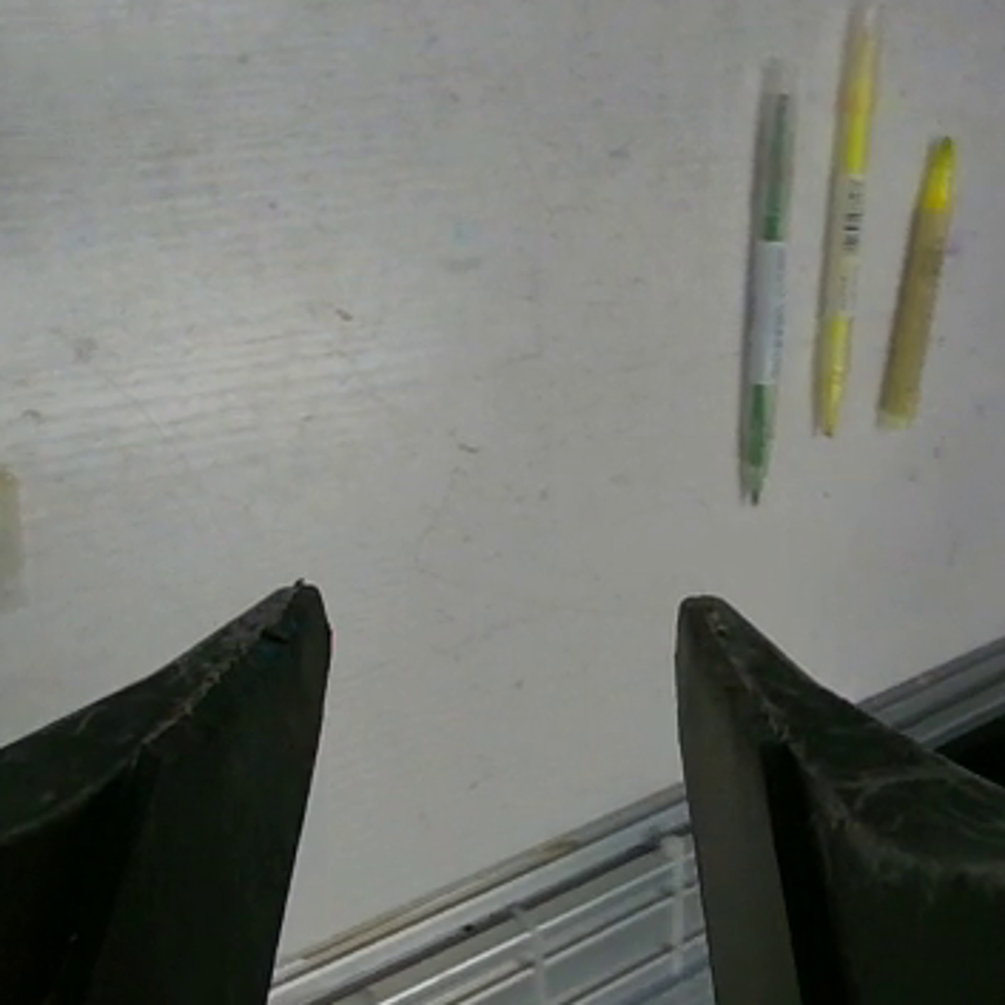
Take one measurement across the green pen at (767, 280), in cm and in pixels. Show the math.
Physical size ≈ 14.6 cm
Endpoints: (756, 502), (779, 62)
Size in the image = √((779 − 756)² + (502 − 62)²) = 441 px
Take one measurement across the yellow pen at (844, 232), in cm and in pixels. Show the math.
Physical size ≈ 14.5 cm
Endpoints: (825, 434), (866, 3)
Size in the image = √((866 − 825)² + (434 − 3)²) = 433 px
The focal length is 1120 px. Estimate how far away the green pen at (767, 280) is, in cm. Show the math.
Depth = focal length × physical size ÷ size in the image = 1120 × 14.6 ÷ 441 = 37.1 cm
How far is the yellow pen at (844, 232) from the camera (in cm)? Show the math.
Depth = focal length × physical size ÷ size in the image = 1120 × 14.5 ÷ 433 = 37.5 cm
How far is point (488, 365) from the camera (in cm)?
32.5
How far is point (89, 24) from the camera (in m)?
0.243
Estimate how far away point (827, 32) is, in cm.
35.4
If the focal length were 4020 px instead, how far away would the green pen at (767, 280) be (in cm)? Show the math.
Depth = focal length × physical size ÷ size in the image = 4020 × 14.6 ÷ 441 = 133.1 cm
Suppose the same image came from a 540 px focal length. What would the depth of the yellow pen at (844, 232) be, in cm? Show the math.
Depth = focal length × physical size ÷ size in the image = 540 × 14.5 ÷ 433 = 18.1 cm
